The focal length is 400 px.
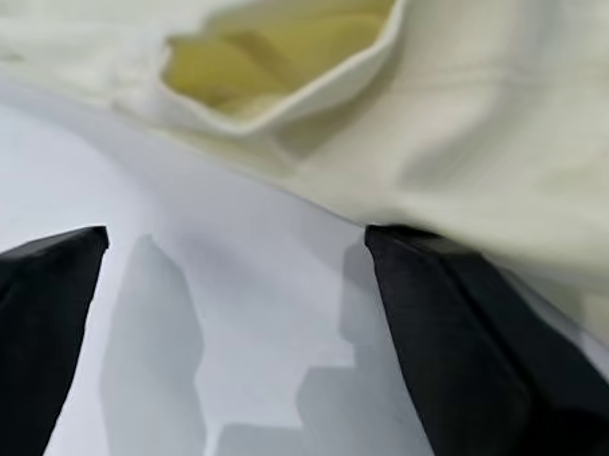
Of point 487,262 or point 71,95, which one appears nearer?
point 487,262

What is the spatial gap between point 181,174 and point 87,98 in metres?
0.042

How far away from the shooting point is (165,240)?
106 mm

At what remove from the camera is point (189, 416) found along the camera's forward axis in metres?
0.101

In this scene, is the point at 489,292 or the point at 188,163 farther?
the point at 188,163

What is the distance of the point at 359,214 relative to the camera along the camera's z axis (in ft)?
0.293

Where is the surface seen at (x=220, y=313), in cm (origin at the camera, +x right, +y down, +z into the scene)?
(-2.4, 2.4, 11.2)

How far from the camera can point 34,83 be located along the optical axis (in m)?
0.126

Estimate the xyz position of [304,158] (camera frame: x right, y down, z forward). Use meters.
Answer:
(0.000, -0.016, 0.095)

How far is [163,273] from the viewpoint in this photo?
112 millimetres

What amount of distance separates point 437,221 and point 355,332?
41 millimetres

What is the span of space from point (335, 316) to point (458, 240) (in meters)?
0.042

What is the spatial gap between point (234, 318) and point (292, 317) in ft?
0.053

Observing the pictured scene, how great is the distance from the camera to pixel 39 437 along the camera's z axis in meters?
0.067

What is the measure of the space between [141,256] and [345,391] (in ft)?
0.214

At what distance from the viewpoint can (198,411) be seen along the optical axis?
101mm

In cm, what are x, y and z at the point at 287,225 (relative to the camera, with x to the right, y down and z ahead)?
(-0.4, -0.1, 10.1)

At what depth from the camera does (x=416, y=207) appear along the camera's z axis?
82mm

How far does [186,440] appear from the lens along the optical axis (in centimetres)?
9.8

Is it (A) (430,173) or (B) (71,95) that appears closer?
(A) (430,173)

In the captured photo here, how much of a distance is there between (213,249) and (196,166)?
0.91 inches
